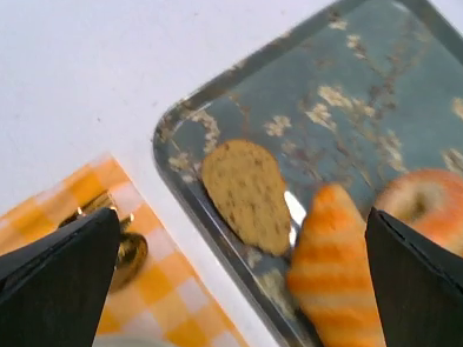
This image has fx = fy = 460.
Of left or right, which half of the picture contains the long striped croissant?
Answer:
right
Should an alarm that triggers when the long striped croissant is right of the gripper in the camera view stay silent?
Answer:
no
